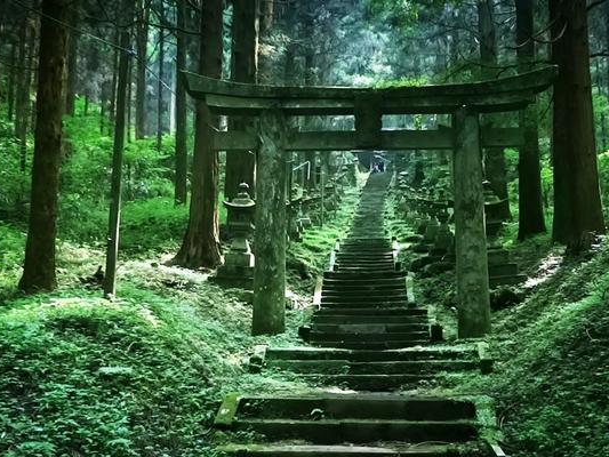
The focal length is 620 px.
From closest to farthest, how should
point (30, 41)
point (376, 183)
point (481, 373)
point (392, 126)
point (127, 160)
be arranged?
point (481, 373)
point (127, 160)
point (30, 41)
point (376, 183)
point (392, 126)

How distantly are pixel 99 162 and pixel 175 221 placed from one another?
268 cm

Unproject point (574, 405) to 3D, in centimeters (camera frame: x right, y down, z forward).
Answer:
(259, 169, 580)

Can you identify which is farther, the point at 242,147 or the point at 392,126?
the point at 392,126

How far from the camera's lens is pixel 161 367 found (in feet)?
23.6

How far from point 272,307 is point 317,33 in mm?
21665

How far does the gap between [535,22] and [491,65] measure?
9252 millimetres

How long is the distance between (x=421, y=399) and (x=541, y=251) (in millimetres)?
9094

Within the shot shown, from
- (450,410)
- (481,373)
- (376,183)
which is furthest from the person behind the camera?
(376,183)

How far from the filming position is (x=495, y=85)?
1055 centimetres

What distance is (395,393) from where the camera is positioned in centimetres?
797

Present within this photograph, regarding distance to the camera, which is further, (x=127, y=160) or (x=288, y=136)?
(x=127, y=160)

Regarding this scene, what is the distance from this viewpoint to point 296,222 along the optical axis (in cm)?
2105

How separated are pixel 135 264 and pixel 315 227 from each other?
472 inches

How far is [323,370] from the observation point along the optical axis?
9.08 metres

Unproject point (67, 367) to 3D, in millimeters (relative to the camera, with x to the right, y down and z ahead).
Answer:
(-2268, 1339, 6189)

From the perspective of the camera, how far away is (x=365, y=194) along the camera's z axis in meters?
37.7

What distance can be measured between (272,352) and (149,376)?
3039 millimetres

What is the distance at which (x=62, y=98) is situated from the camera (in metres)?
9.67

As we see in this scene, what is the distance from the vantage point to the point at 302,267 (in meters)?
17.0

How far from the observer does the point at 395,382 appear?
857cm

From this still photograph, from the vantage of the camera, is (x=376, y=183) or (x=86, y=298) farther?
(x=376, y=183)

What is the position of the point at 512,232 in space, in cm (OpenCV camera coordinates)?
(636, 12, 1863)
